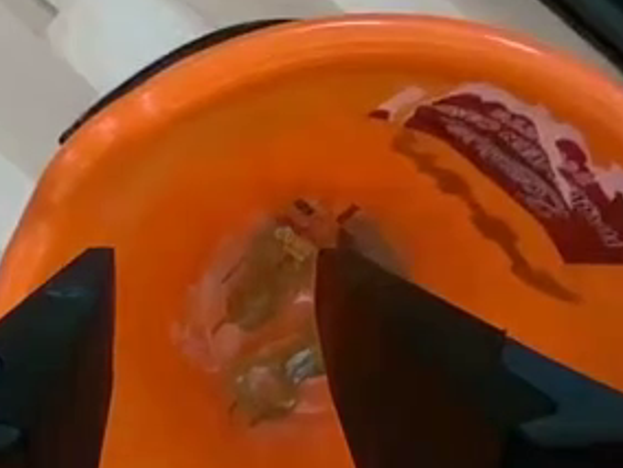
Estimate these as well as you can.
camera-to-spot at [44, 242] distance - 14.0cm
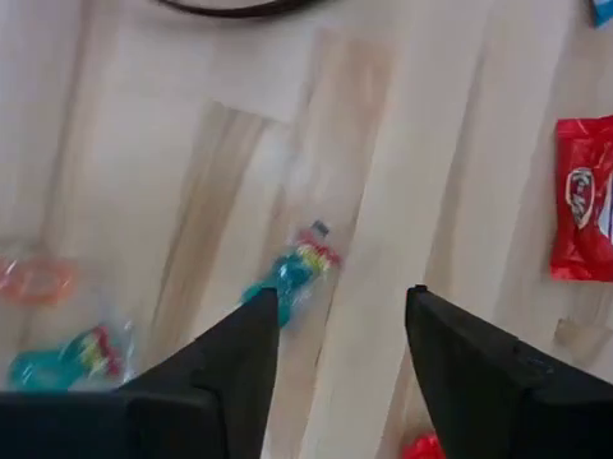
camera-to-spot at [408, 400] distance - 22.6cm
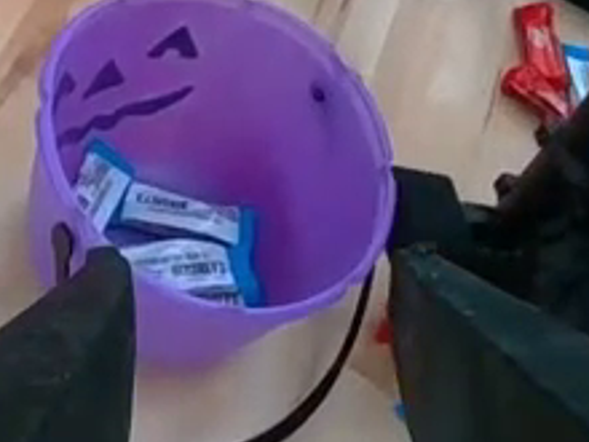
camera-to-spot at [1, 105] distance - 50.7cm
